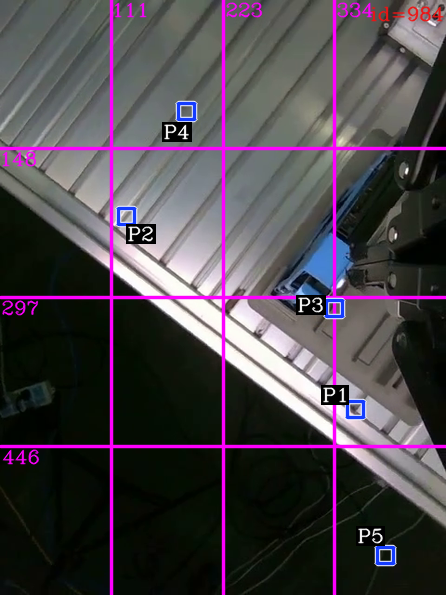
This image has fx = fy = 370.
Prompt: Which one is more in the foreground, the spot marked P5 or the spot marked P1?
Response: spot marked P1

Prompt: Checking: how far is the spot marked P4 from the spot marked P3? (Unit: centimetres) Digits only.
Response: 24.6

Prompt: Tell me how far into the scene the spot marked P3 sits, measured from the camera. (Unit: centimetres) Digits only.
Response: 34.5

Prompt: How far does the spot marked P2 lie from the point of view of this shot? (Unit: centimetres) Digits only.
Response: 37.3

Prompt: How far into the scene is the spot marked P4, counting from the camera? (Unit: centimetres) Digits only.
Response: 37.1

